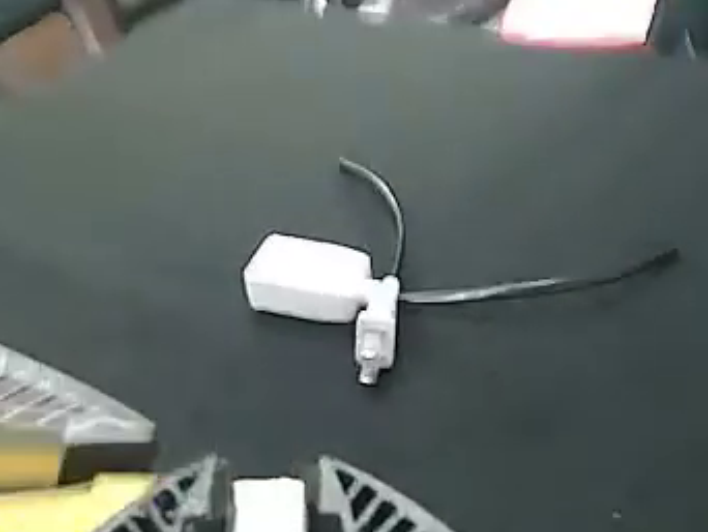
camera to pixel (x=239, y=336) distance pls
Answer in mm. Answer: 379 mm
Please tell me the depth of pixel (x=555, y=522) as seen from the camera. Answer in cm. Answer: 27.9 cm
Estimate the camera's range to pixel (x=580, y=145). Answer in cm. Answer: 44.0 cm
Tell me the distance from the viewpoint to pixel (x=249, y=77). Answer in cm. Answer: 56.5 cm
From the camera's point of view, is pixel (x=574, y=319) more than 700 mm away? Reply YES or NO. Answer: NO
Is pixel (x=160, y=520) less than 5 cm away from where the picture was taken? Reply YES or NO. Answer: NO
